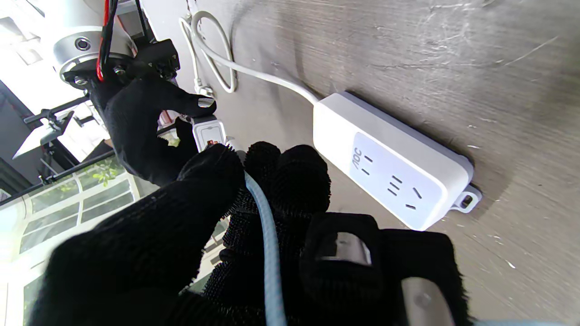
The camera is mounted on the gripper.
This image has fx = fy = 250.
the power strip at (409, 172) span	11.4 cm.
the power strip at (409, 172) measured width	5.2 cm.
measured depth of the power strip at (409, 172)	14.0 cm.
